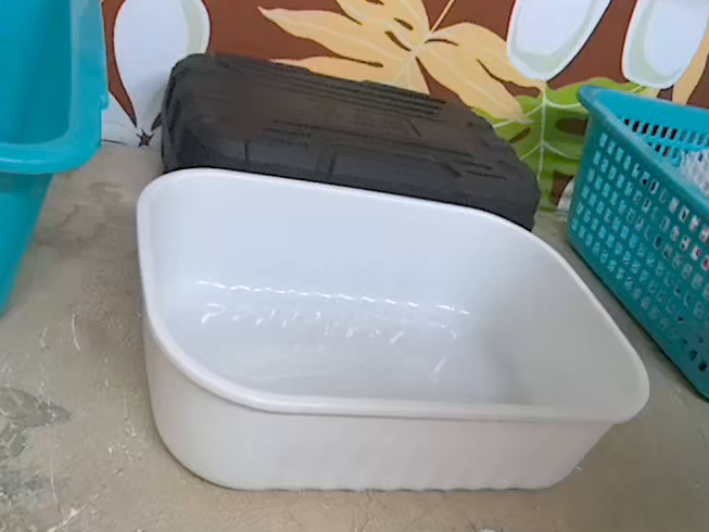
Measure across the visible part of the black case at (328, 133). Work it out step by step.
True size ≈ 24.4 cm
Edge pixels: (164, 107), (525, 166)
Size in the image = √((525 − 164)² + (166 − 107)²) = 366 px
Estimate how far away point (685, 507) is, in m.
0.400
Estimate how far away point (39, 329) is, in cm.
35.3
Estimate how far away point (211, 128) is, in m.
0.410
